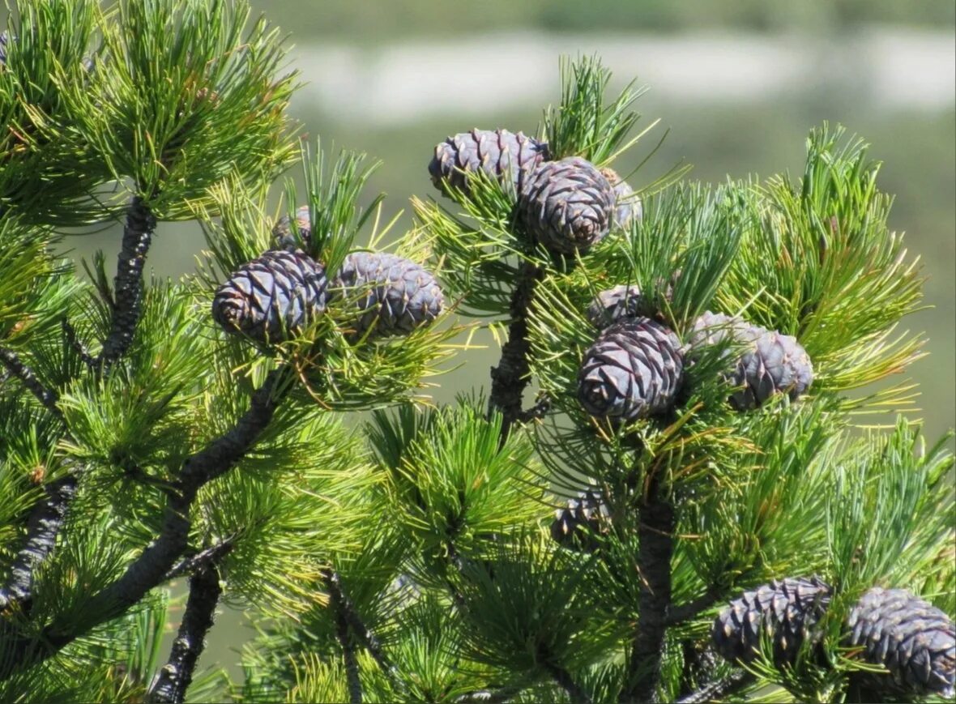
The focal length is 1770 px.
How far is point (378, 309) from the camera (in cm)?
69.5
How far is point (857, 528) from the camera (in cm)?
66.4
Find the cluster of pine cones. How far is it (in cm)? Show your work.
Position in the image: (662, 359)
Edge pixels: (585, 356), (811, 364)
Size in pixels = √((811 - 585)² + (364 - 356)²) = 226 px
Real size ≈ 8.4 cm
Depth = focal length × real size / size in pixels = 1770 × 8.4 / 226 = 65.8 cm
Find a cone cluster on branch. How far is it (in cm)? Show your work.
Position in the image: (308, 290)
Edge pixels: (218, 290), (440, 290)
Size in pixels = 440 - 218 = 222 px
Real size ≈ 8.7 cm
Depth = focal length × real size / size in pixels = 1770 × 8.7 / 222 = 69.4 cm
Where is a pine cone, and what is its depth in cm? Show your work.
Position in the image: (759, 360)
Edge pixels: (695, 321), (806, 390)
Size in pixels = √((806 - 695)² + (390 - 321)²) = 131 px
Real size ≈ 5.0 cm
Depth = focal length × real size / size in pixels = 1770 × 5.0 / 131 = 67.6 cm
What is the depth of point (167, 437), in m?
0.780
